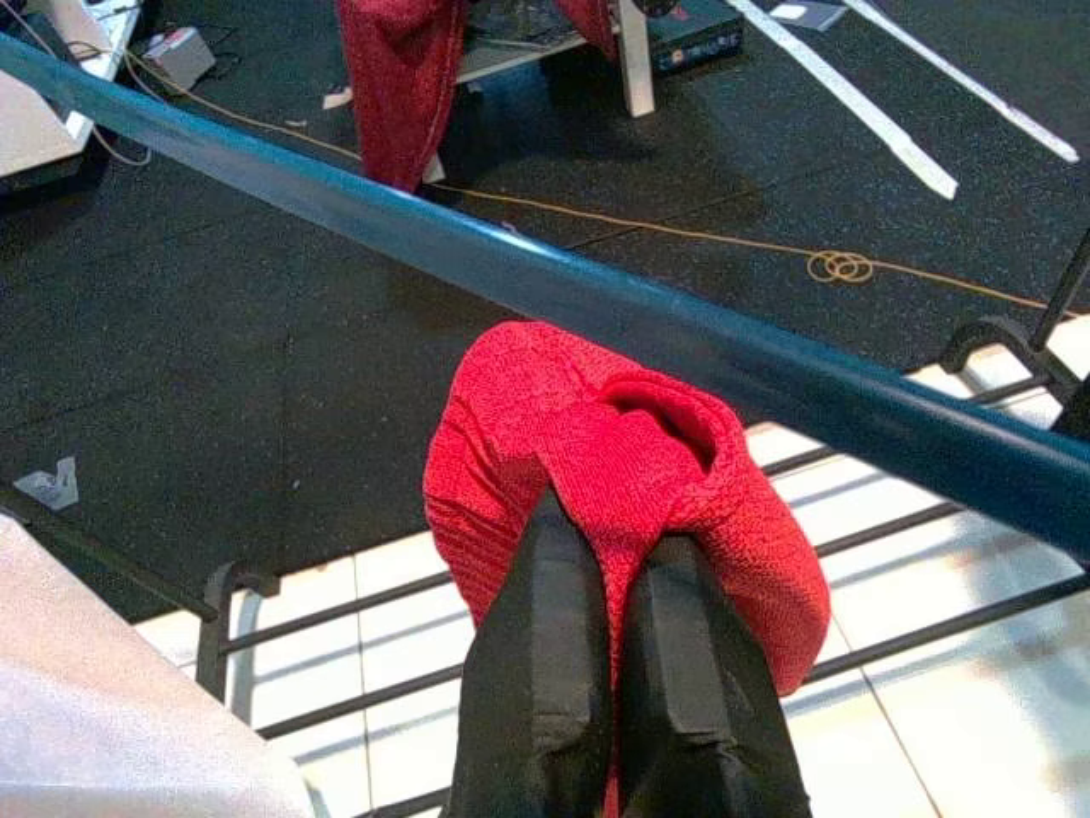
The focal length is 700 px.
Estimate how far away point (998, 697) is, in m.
0.670
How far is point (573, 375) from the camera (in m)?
0.108
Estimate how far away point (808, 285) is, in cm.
101.4
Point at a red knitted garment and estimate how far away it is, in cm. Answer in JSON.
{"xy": [641, 452], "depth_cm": 8.2}
